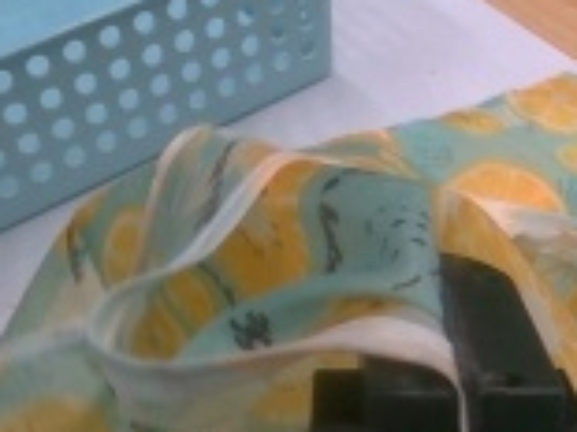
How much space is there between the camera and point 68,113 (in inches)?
13.20

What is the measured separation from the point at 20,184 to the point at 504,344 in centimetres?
29.1

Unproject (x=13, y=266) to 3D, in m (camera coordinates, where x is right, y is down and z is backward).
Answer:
(-0.114, 0.022, -0.347)

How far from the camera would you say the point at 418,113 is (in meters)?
0.390

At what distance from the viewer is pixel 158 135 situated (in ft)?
1.209

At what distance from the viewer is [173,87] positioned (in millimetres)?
356

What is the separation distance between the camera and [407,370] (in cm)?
8.8

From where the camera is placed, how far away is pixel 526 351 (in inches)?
3.39

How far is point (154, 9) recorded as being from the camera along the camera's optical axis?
32.4 cm

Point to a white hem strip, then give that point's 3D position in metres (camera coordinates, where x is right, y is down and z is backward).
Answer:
[411,340], at (0.014, 0.014, -0.092)

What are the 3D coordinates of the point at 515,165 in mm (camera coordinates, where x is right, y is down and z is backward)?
(99, -22, -348)

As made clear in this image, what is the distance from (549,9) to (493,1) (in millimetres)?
33

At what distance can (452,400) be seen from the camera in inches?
3.20

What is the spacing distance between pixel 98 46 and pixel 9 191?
2.87 inches
